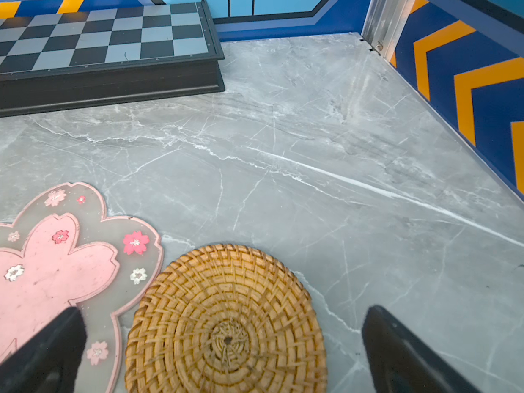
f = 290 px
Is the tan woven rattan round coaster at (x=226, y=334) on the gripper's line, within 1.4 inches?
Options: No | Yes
No

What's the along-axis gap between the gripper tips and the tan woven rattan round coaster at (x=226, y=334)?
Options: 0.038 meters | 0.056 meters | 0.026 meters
0.038 meters

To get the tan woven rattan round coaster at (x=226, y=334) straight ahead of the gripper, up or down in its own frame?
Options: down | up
down

